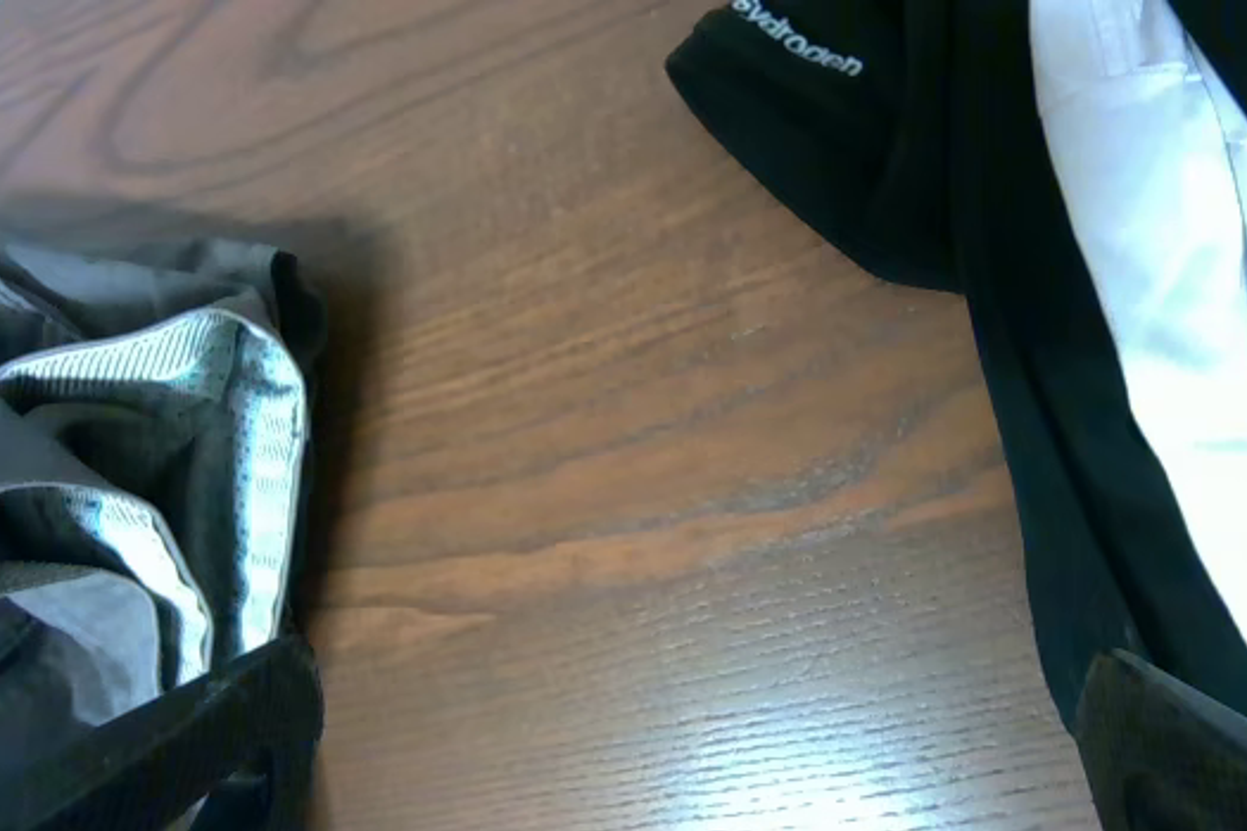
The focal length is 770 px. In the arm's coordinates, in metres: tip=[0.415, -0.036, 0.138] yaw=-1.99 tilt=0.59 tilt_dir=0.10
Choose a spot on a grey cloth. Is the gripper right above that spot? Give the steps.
Grey cloth: at (124, 371)
Spot straight below the gripper: (854, 573)
Error right in the image ≈ -0.256 m
Error up in the image ≈ 0.066 m
Image right, in the arm's axes = (cos(yaw), sin(yaw)) = (cos(-1.99), sin(-1.99)) = (-0.407, -0.913)
Image up, in the arm's axes = (-sin(yaw), cos(yaw)) = (0.913, -0.407)
Move = error right * image right + error up * image up = -0.256 * (-0.407, -0.913) + 0.066 * (0.913, -0.407) = (0.164, 0.207) m
New position = tip + move = (0.415, -0.036) + (0.164, 0.207) = (0.579, 0.171) m
Distance to move = sqrt(0.164^2 + 0.207^2) = 0.264 m
Lined up (within 0.02 m)? 0.264 >= 0.02, so no
